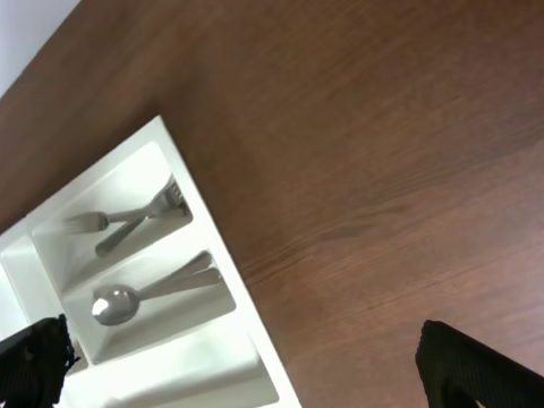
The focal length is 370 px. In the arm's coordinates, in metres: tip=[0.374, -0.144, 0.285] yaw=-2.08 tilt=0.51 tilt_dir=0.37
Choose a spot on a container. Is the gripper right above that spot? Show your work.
Container: pixel (255, 339)
Going straight down, the gripper lands at: (359, 207)
Error right in the picture ≈ -0.089 m
Error up in the picture ≈ -0.134 m
Picture right, in the arm's axes = (cos(yaw), sin(yaw)) = (cos(-2.08), sin(-2.08)) = (-0.487, -0.873)
Picture up, in the arm's axes = (-sin(yaw), cos(yaw)) = (0.873, -0.487)
Move = error right × picture right + error up × picture up = -0.089 × (-0.487, -0.873) + (-0.134) × (0.873, -0.487) = (-0.074, 0.143) m
Target = tip + move = (0.374, -0.144) + (-0.074, 0.143) = (0.300, -0.001) m
Length of the move = √((-0.074)² + 0.143²) = 0.161 m
Lined up (within 0.02 m)? 0.161 ≥ 0.02, so no
